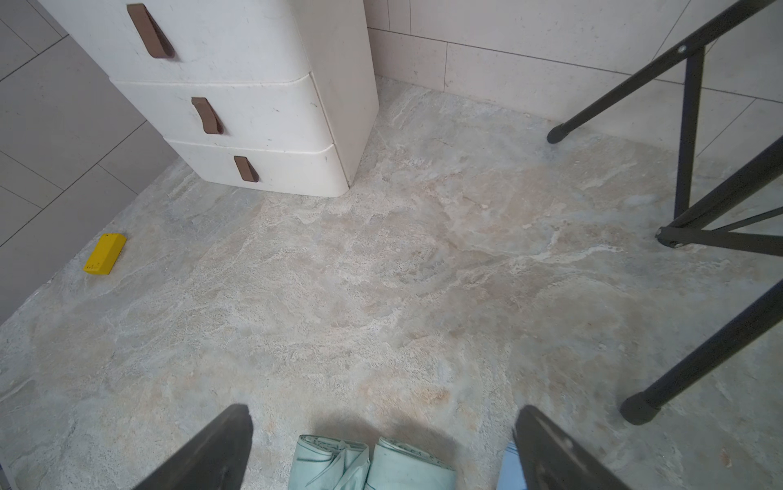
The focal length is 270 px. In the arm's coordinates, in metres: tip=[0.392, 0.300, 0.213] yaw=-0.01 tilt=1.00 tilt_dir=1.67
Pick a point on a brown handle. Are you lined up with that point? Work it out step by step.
Brown handle: at (213, 128)
Going straight down, the gripper lands at: (413, 425)
Offset right in the image ≈ -0.222 m
Offset up in the image ≈ 0.290 m
Image right, in the arm's axes = (cos(yaw), sin(yaw)) = (cos(-0.01), sin(-0.01)) = (1.000, -0.010)
Image up, in the arm's axes = (-sin(yaw), cos(yaw)) = (0.010, 1.000)
Move = offset right × image right + offset up × image up = -0.222 × (1.000, -0.010) + 0.290 × (0.010, 1.000) = (-0.219, 0.292) m
Goal = tip + move = (0.392, 0.300) + (-0.219, 0.292) = (0.173, 0.592) m
Distance to move = √((-0.219)² + 0.292²) = 0.365 m
Lined up (within 0.02 m)? 0.365 ≥ 0.02, so no
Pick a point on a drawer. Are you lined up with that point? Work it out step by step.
Drawer: at (308, 174)
Going straight down, the gripper lands at: (413, 425)
Offset right in the image ≈ -0.128 m
Offset up in the image ≈ 0.277 m
Image right, in the arm's axes = (cos(yaw), sin(yaw)) = (cos(-0.01), sin(-0.01)) = (1.000, -0.010)
Image up, in the arm's axes = (-sin(yaw), cos(yaw)) = (0.010, 1.000)
Move = offset right × image right + offset up × image up = -0.128 × (1.000, -0.010) + 0.277 × (0.010, 1.000) = (-0.125, 0.278) m
Goal = tip + move = (0.392, 0.300) + (-0.125, 0.278) = (0.267, 0.578) m
Distance to move = √((-0.125)² + 0.278²) = 0.305 m
Lined up (within 0.02 m)? 0.305 ≥ 0.02, so no
